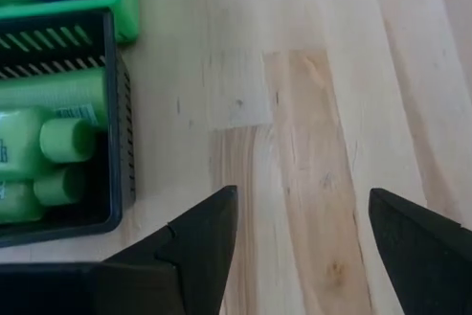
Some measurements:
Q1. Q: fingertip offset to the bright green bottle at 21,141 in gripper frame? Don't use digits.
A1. Left by thirteen centimetres / up by one centimetre / forward by four centimetres.

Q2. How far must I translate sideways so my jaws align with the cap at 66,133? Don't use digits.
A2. Left by eleven centimetres.

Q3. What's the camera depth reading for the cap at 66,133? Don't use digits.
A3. Fifteen centimetres.

